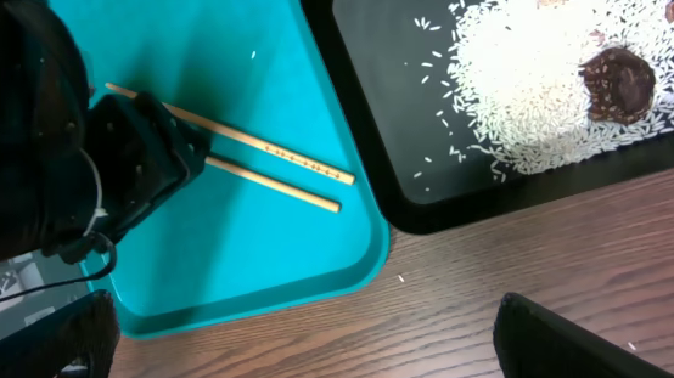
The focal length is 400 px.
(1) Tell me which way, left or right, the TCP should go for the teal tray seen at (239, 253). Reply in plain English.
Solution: To center on the teal tray seen at (239, 253), the arm must translate left.
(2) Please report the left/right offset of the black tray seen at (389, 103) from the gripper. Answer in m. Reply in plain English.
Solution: The off-center distance of the black tray seen at (389, 103) from the gripper centerline is 0.059 m to the right.
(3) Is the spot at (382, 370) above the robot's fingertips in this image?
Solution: No.
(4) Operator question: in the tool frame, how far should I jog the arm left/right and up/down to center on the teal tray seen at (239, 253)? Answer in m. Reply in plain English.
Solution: In the gripper's own frame, pointing the fingers straight at the teal tray seen at (239, 253) calls for a shift of 0.057 m to the left and 0.136 m down.
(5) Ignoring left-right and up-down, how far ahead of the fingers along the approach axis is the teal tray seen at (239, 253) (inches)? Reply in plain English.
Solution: Projected onto the approach axis, the distance from the fingertips to the teal tray seen at (239, 253) comes to 8.1 in.
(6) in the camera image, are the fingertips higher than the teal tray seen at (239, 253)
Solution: No.
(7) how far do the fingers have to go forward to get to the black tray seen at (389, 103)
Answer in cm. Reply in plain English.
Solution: Along where the gripper points, the separation between its tips and the black tray seen at (389, 103) is 20.0 cm.
